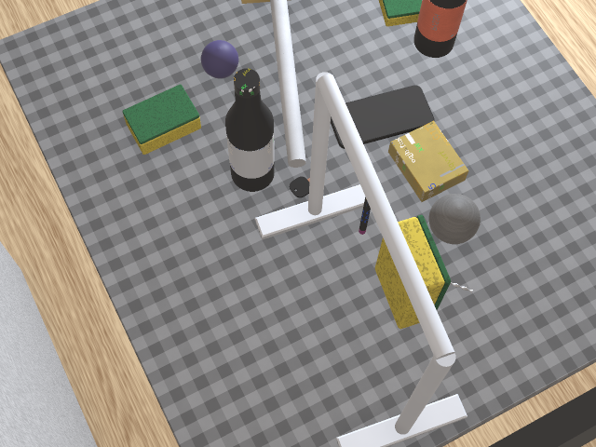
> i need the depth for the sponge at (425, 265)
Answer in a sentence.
It's about 846 mm away.
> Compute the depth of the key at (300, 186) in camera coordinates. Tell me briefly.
Approximately 1227 mm.
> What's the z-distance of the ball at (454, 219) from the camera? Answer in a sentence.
It's 1144 mm away.
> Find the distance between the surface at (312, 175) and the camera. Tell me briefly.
1100 mm or so.
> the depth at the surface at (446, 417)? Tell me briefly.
Estimated at 1093 mm.
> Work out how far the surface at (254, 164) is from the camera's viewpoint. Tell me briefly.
Approximately 1154 mm.
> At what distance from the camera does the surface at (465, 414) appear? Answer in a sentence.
The camera is 1094 mm from the surface at (465, 414).
